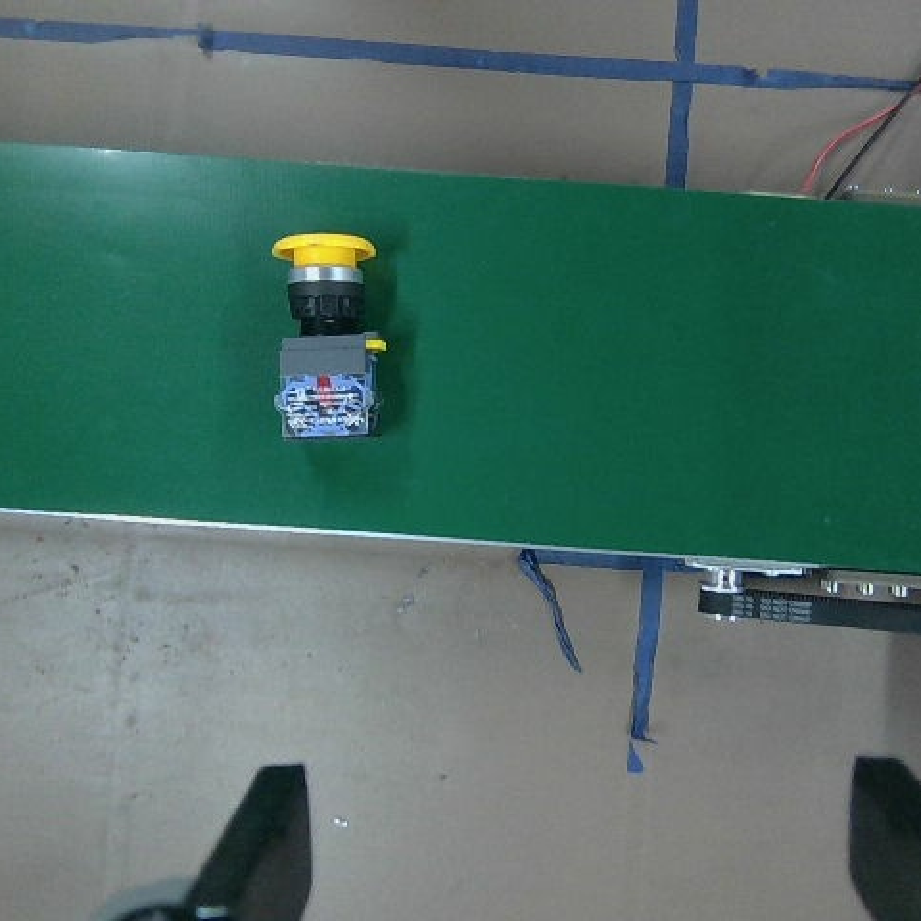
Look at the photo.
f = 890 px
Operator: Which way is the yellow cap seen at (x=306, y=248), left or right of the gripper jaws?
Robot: My answer: left.
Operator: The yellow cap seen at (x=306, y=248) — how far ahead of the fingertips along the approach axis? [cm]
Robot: The yellow cap seen at (x=306, y=248): 19.4 centimetres.
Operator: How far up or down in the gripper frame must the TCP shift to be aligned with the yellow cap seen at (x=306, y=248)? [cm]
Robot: A correction of 11.8 centimetres up.
